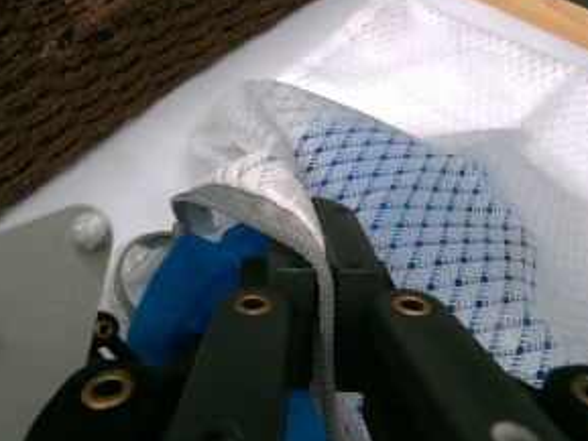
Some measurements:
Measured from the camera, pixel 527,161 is 0.233m away.
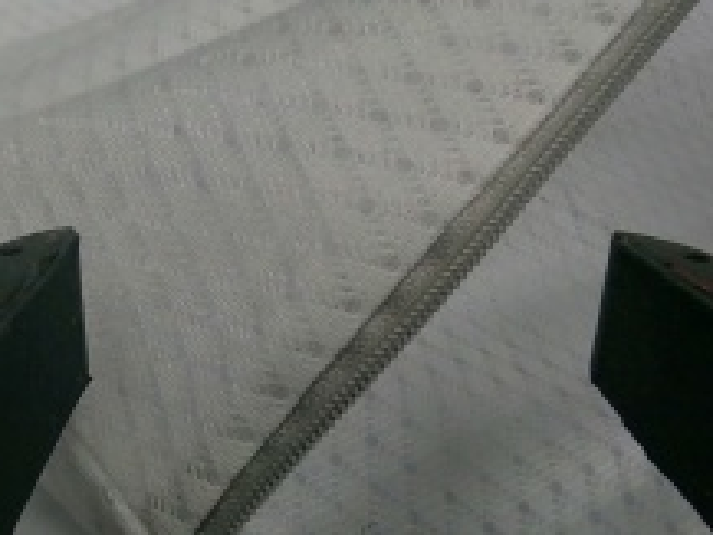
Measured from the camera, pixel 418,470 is 0.120m away.
